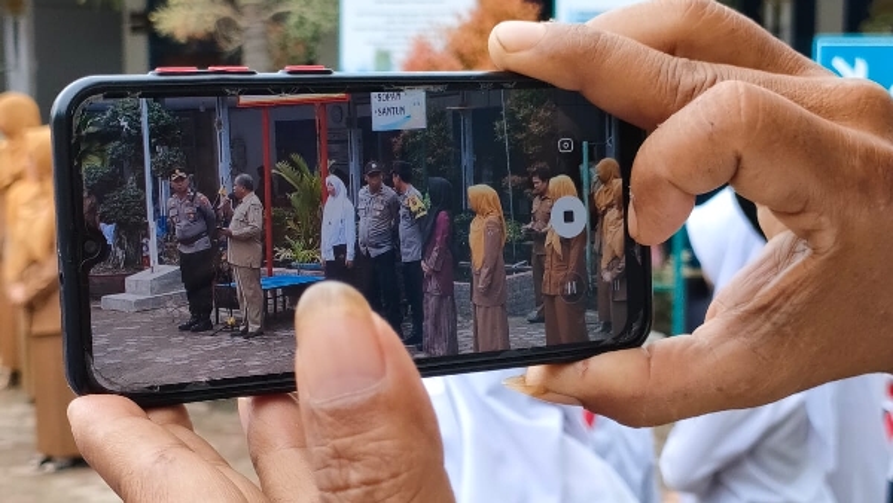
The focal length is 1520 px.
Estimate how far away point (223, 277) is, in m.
0.42
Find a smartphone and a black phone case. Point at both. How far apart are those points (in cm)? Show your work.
Smartphone: pixel (381, 215), depth ≈ 42.6 cm
Black phone case: pixel (287, 84), depth ≈ 41.4 cm
Offset in the image plane ≈ 4.3 cm
Depth offset = 42.6 - 41.4 = 1.2 cm
Total distance = √(offset in the image plane² + depth offset²) = √(4.3² + 1.2²) = 4.5 cm
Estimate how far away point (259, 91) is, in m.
0.41
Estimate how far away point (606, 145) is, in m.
0.45
